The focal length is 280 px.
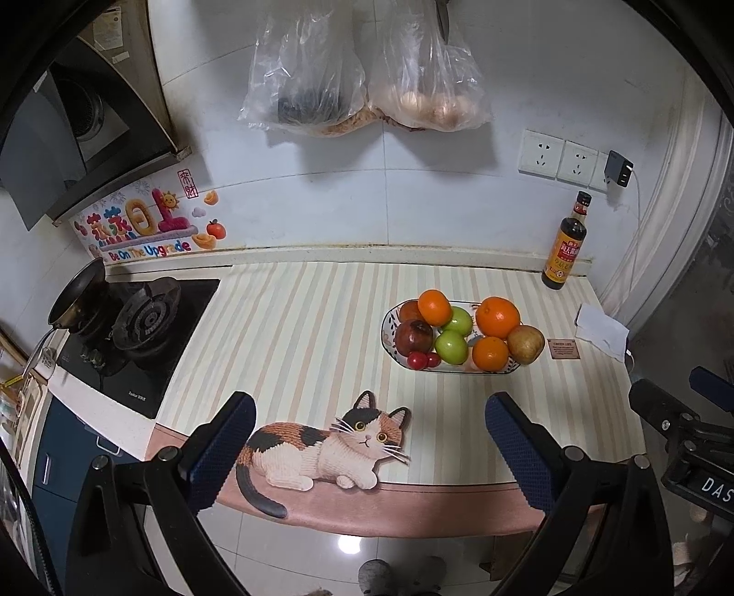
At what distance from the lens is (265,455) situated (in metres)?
0.39

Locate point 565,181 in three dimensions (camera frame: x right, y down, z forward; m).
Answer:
(0.408, -0.269, 0.433)

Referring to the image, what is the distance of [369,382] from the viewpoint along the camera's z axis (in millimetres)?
471

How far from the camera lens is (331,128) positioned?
1.298 ft

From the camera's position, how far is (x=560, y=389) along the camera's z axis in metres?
0.42

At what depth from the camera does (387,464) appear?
376mm

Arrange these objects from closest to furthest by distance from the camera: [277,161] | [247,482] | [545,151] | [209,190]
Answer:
[247,482]
[545,151]
[277,161]
[209,190]

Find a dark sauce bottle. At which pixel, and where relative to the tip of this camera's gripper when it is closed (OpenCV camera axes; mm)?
[563,243], offset (421, -181, 360)

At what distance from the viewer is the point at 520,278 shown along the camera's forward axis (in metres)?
0.61

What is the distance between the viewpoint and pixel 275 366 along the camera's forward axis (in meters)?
0.50

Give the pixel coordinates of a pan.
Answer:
(79, 296)

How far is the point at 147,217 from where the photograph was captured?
0.60m

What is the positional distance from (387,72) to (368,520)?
2.092 ft

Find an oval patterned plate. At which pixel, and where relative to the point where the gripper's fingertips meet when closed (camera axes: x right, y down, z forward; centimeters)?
[389, 321], offset (3.8, -1.5, 39.3)

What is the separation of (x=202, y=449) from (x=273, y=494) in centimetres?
37.9

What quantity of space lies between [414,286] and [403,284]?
0.02 metres

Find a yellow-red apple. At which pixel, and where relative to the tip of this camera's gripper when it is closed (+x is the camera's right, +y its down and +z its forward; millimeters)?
(414, 339), offset (72, 10, 314)

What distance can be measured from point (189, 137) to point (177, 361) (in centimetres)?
49.9

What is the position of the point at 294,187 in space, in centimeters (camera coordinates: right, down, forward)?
(-15.8, -26.1, 54.2)

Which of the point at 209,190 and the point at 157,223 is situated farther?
the point at 157,223

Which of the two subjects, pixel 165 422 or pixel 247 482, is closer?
pixel 247 482
